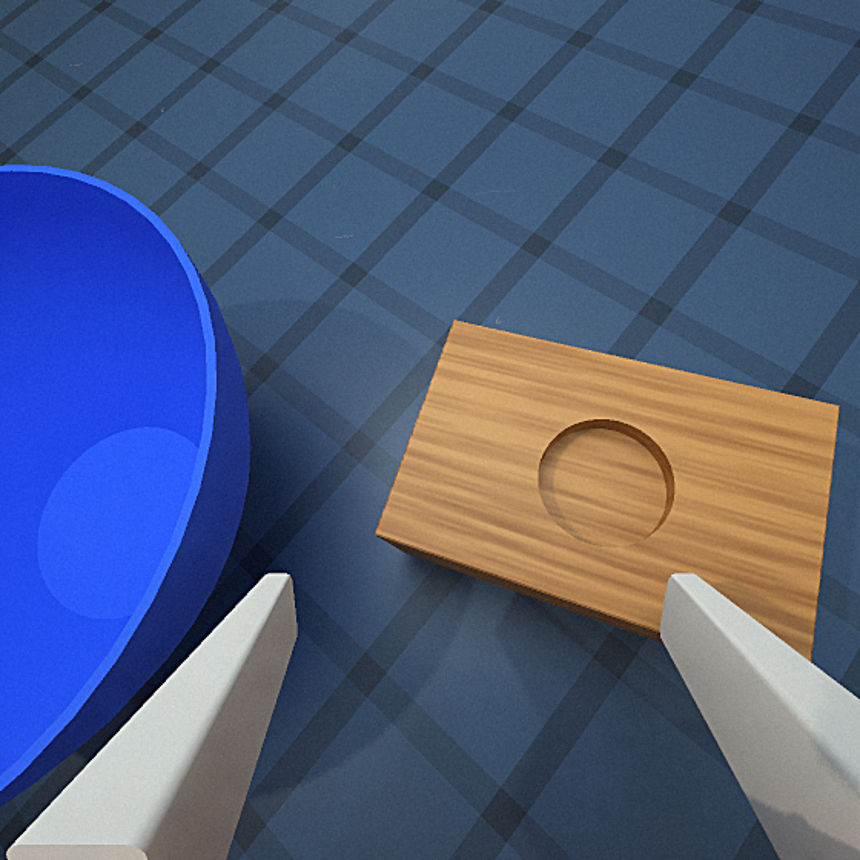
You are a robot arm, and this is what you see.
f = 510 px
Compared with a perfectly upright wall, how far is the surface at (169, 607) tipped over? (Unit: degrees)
7
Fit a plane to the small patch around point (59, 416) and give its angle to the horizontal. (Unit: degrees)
50
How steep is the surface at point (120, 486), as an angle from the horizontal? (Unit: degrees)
0
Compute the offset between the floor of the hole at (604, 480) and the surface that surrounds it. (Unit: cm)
0.8
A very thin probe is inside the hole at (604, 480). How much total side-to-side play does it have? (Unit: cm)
3.6
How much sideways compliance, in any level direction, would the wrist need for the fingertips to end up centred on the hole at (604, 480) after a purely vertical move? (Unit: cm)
4.7
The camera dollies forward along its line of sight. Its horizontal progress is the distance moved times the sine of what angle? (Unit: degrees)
22
